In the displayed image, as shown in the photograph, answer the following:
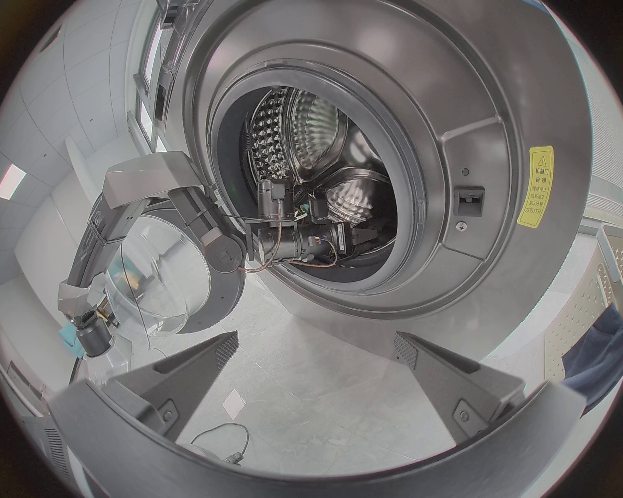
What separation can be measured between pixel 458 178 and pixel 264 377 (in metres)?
0.69

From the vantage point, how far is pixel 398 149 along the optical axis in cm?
9.5

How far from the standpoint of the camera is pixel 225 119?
0.16 metres

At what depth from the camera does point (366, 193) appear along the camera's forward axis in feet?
1.47

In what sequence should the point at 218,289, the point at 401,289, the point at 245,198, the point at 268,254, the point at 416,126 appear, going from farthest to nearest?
the point at 218,289
the point at 245,198
the point at 268,254
the point at 401,289
the point at 416,126

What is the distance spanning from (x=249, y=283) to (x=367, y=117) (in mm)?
996

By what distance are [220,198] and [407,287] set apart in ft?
1.18

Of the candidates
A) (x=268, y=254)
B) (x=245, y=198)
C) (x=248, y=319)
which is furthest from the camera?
(x=248, y=319)

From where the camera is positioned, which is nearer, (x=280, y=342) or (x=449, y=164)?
(x=449, y=164)

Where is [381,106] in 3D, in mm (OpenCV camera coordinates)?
(44, -90, 82)

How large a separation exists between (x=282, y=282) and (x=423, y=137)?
386 millimetres

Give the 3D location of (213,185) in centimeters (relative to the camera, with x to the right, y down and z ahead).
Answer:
(-19.8, -12.6, 29.8)

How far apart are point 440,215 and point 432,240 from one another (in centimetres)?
2.5

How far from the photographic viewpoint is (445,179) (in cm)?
9.0

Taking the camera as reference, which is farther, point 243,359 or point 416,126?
point 243,359

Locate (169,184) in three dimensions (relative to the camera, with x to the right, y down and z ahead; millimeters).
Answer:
(-186, -83, 171)

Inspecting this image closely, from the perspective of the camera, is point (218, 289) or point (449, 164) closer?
point (449, 164)

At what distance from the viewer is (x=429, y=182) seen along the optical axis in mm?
99

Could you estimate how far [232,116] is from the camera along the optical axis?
0.557 feet

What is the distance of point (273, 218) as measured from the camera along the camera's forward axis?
223 millimetres

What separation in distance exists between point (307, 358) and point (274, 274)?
1.046 feet

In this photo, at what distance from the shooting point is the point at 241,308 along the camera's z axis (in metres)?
0.80

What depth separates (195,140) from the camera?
0.721 ft
